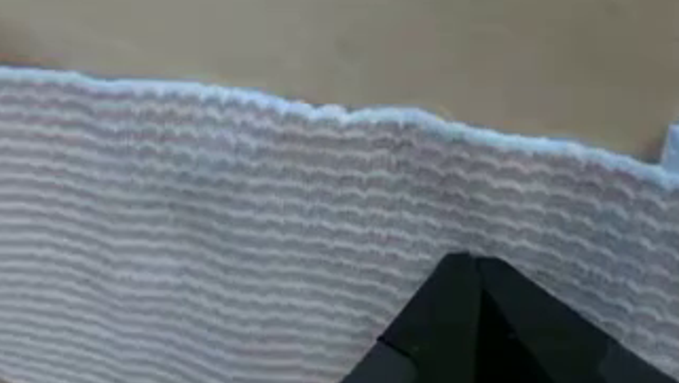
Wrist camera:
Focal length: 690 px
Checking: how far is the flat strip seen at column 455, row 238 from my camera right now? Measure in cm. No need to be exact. 10 cm
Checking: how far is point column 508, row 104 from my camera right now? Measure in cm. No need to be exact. 10 cm
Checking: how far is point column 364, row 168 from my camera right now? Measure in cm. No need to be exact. 11 cm
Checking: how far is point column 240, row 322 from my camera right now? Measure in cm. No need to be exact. 13 cm
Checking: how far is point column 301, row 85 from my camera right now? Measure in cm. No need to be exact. 11 cm
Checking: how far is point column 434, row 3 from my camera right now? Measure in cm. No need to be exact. 9 cm
